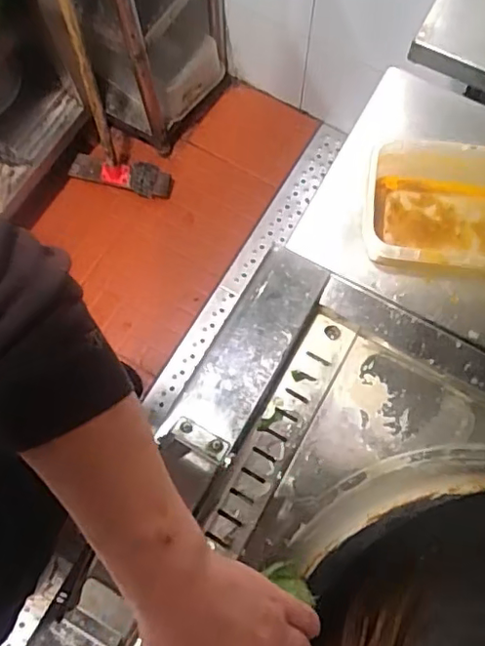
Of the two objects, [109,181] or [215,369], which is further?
[109,181]

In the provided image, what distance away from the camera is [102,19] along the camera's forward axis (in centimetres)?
115.4

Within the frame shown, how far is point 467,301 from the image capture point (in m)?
0.662

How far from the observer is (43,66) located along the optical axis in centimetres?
119.5

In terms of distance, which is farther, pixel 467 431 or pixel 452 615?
pixel 467 431

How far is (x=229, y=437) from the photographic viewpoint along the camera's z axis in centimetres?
62.7

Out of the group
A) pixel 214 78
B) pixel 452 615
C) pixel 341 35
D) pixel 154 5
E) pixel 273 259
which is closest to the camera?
pixel 452 615

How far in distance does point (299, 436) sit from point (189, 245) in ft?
3.218

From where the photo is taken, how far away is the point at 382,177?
692 mm

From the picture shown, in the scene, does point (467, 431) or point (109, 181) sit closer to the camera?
point (467, 431)

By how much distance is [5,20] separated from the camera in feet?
3.563

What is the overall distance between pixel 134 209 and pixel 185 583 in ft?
4.382

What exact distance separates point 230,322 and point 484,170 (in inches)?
13.65

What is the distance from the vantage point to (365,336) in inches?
27.41

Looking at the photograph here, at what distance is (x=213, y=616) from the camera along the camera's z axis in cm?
37.9

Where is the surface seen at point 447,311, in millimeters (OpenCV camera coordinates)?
(235, -14, 660)

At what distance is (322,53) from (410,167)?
0.855m

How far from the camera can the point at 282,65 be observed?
1503 millimetres

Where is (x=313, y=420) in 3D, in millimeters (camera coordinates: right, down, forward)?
(82, 109, 675)

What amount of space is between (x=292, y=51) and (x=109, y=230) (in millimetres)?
680

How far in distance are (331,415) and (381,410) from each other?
5.8 centimetres

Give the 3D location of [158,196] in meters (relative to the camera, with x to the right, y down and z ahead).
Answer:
(-0.231, -0.350, 1.573)

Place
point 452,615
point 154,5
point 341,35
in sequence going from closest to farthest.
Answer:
point 452,615, point 154,5, point 341,35
